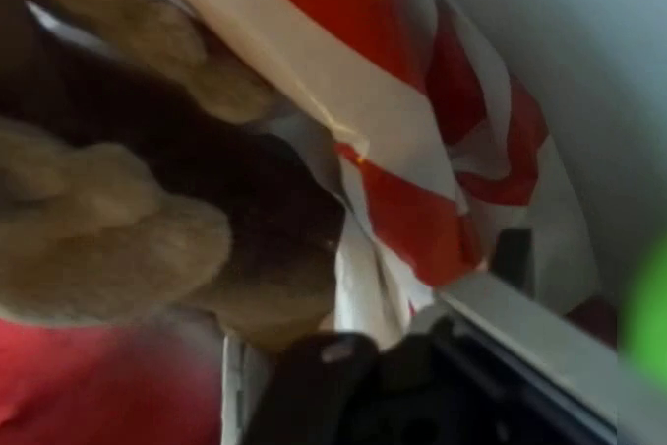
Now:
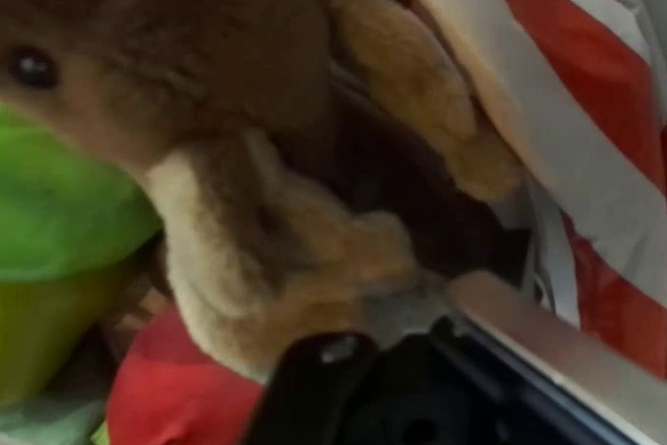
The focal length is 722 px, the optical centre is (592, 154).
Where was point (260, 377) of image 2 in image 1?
[18, 308]
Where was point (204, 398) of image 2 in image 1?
[30, 373]
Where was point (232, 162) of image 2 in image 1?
out of view
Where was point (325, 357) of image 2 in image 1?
on the gripper
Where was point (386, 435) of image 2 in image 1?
on the gripper
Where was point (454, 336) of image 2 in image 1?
on the gripper
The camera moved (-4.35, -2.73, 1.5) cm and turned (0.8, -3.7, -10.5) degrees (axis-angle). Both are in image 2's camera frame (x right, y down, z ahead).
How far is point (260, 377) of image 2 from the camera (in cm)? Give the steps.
Same point in image 1: (18, 308)
Lens distortion: small
Corrected for the turn = (18, 308) rotated by (-0.8, 3.7, 10.5) degrees = (71, 213)
Shift in x = 71 − 260 = -189 px
Pixels from centre = 71 − 592 = -521 px
Depth = (focal length × move right − pixels from centre × move ahead) / shift = (722 × (-4.35) − (-521) × 1.5) / (-189) = (-3140.7 − (-781.5)) / (-189) = -2359.2 / (-189) = 12.5 cm
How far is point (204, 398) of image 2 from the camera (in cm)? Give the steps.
Same point in image 1: (30, 373)
Lens distortion: small
Corrected for the turn = (30, 373) rotated by (-0.8, 3.7, 10.5) degrees = (70, 276)
Shift in x = 70 − 204 = -134 px
Pixels from centre = 70 − 592 = -522 px
Depth = (focal length × move right − pixels from centre × move ahead) / shift = (722 × (-4.35) − (-522) × 1.5) / (-134) = (-3140.7 − (-783)) / (-134) = -2357.7 / (-134) = 17.6 cm
